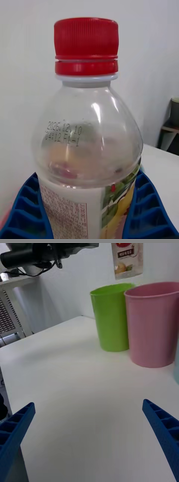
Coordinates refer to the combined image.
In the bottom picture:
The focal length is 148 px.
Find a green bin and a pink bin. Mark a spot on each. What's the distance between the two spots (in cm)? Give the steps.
Green bin: pixel (111, 317), depth: about 48.9 cm
Pink bin: pixel (154, 325), depth: about 37.1 cm
Gap across the image: about 10.7 cm
Depth gap = 48.9 - 37.1 = 11.8 cm
Straight-line distance = sqrt(gap across the image^2 + depth gap^2) = sqrt(10.7^2 + 11.8^2) = 15.9 cm
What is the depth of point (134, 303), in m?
0.368
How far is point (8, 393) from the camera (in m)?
0.491
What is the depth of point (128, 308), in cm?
40.2
